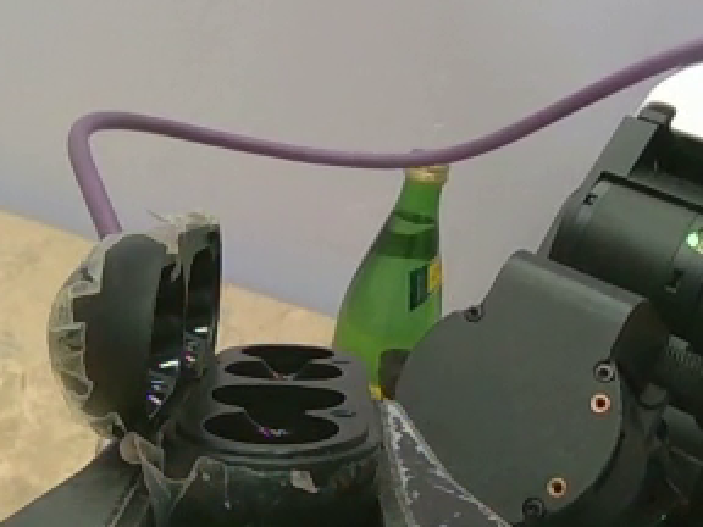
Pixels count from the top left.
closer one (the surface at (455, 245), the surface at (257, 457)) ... the surface at (257, 457)
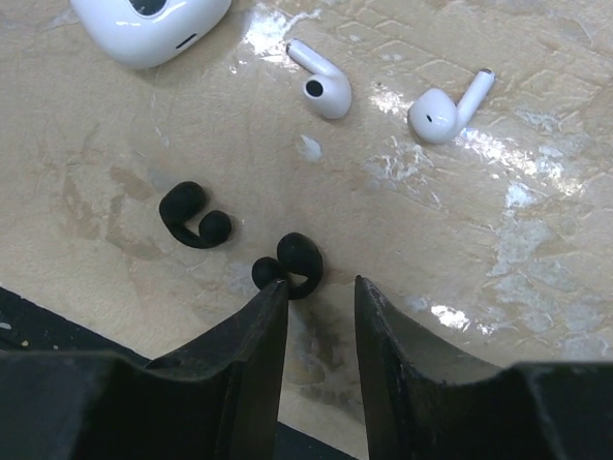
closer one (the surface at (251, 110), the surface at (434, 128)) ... the surface at (434, 128)
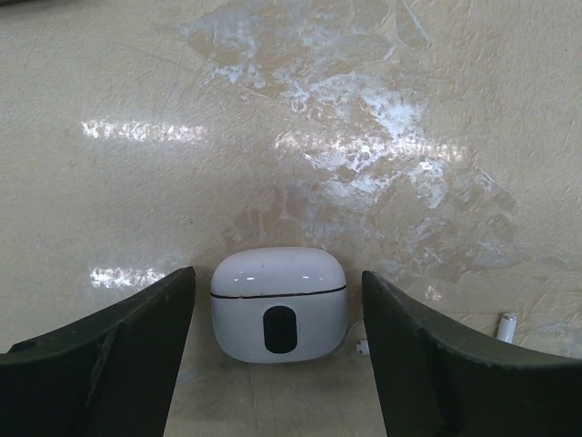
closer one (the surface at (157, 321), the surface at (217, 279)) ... the surface at (157, 321)
